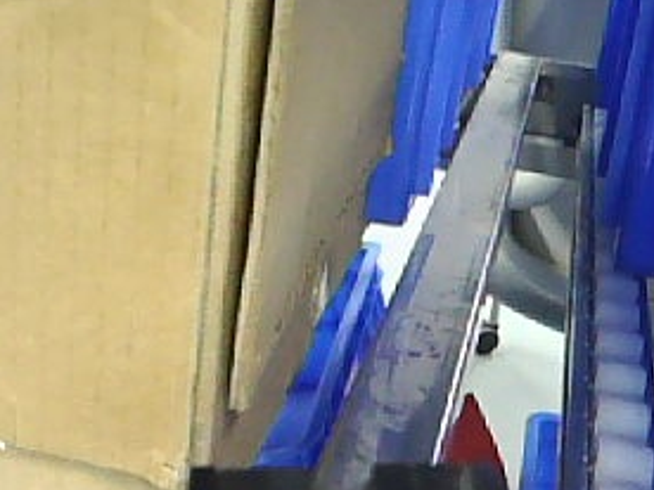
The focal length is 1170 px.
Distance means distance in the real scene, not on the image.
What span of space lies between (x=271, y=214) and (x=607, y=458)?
215 mm

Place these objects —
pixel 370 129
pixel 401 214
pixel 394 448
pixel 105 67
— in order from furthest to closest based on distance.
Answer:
pixel 401 214, pixel 370 129, pixel 394 448, pixel 105 67

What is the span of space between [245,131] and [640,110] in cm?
37.9

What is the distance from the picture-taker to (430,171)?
0.671 m

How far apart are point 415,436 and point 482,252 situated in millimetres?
177

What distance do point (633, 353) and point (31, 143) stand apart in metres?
0.338

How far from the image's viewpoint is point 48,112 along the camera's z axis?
0.296m

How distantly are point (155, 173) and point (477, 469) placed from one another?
7.71 inches

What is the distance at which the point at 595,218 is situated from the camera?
2.234 ft

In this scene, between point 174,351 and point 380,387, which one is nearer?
point 174,351

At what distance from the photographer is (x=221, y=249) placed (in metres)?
0.296

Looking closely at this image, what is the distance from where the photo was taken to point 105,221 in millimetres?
303

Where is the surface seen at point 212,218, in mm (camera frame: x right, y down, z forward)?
(-29, -7, 294)

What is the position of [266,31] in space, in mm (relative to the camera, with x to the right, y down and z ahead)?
(-15, -53, 289)

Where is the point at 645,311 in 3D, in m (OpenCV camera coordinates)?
(0.160, 0.033, 0.590)

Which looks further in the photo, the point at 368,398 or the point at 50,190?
the point at 368,398

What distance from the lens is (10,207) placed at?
308mm

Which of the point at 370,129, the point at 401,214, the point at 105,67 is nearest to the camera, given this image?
the point at 105,67

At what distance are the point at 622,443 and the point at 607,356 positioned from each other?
76 millimetres

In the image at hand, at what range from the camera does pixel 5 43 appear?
29.2cm

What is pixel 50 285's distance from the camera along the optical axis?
1.030 feet

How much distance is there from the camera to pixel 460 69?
0.693 m

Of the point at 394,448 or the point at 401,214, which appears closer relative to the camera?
the point at 394,448
